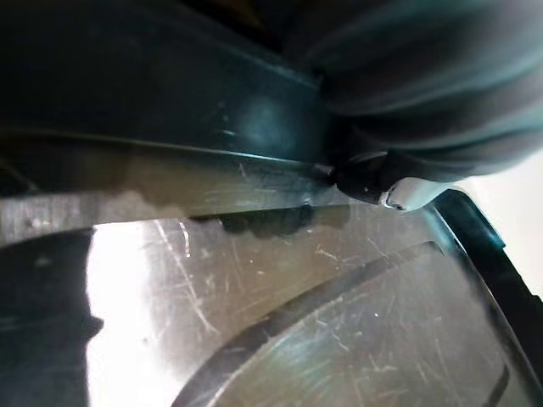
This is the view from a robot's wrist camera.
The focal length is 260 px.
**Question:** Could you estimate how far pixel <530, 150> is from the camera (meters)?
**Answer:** 0.060 meters

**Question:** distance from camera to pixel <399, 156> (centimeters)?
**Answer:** 8.3 centimeters

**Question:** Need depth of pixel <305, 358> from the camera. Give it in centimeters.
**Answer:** 8.1 centimeters

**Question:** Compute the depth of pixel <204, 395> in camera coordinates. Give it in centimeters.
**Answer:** 6.2 centimeters

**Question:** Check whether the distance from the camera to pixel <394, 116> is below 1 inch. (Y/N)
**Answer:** N

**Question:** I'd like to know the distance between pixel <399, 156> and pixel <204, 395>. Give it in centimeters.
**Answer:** 8.7 centimeters

